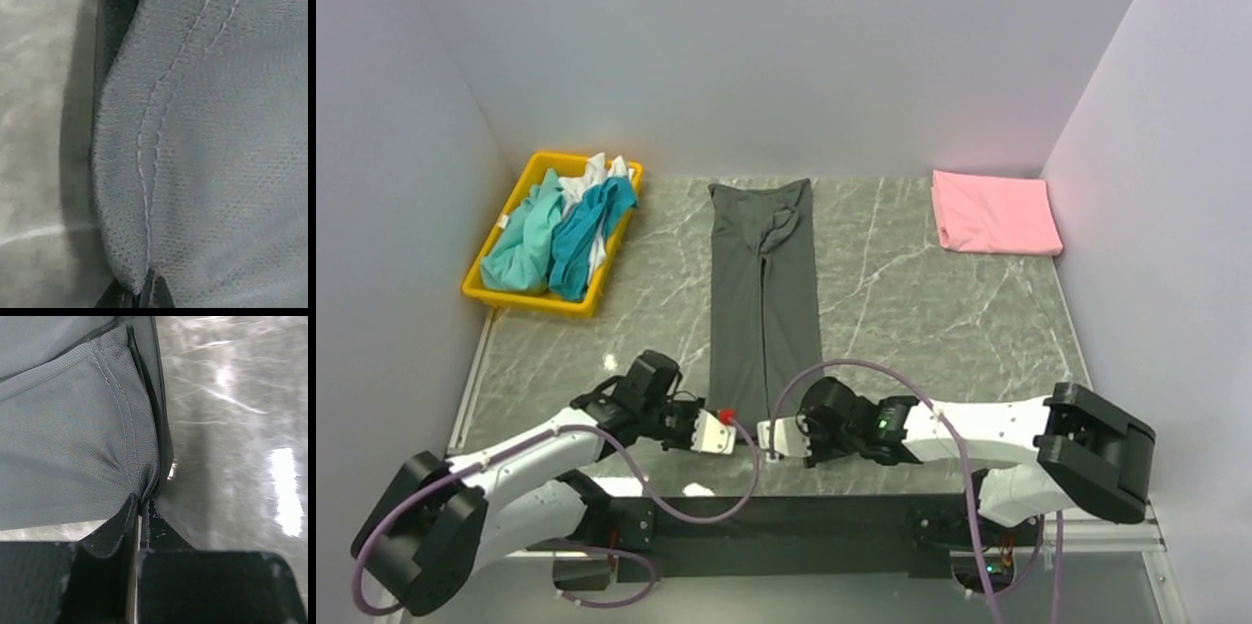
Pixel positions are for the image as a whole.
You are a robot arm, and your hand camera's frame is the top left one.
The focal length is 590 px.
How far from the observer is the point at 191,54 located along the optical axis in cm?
13.8

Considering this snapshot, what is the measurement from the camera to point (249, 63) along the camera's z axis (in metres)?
0.144

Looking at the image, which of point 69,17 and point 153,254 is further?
point 153,254

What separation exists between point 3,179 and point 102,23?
0.040 metres

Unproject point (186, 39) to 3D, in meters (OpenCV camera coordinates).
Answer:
(0.007, -0.025, 0.136)

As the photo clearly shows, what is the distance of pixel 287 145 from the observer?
15.3cm

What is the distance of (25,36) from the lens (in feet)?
0.411

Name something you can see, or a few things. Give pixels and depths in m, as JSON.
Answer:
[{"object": "hem", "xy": [175, 66], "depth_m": 0.138}]

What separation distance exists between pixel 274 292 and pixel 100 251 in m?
0.054

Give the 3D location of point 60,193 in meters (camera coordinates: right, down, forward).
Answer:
(-0.022, 0.009, 0.137)

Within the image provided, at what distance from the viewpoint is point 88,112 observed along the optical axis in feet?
0.440

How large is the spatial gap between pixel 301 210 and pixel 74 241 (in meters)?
0.063

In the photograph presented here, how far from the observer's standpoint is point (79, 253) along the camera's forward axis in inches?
5.63

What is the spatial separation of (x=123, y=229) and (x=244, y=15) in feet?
0.188

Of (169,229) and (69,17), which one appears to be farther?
(169,229)

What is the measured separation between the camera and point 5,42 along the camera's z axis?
0.124 metres

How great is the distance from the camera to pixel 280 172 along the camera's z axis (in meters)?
0.155
